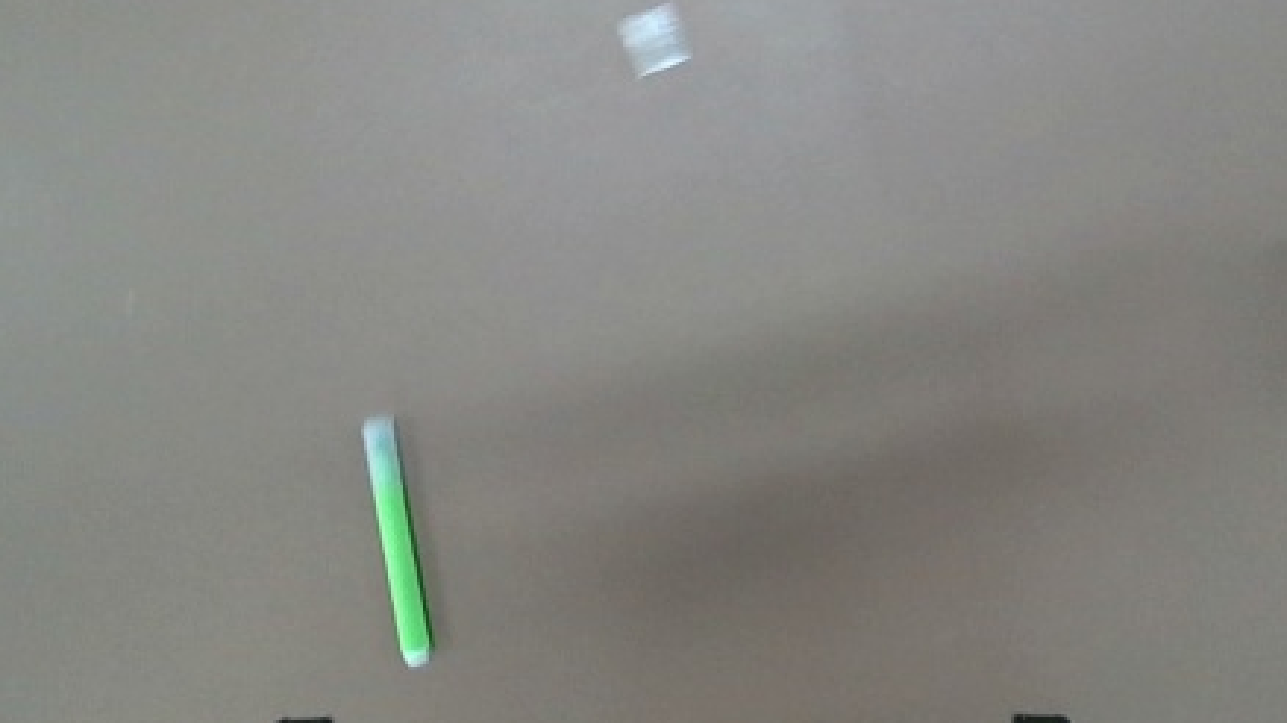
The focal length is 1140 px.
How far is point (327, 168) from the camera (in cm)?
57.5
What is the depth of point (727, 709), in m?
0.614
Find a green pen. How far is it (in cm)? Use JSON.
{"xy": [377, 436], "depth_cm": 59.3}
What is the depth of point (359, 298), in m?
0.585
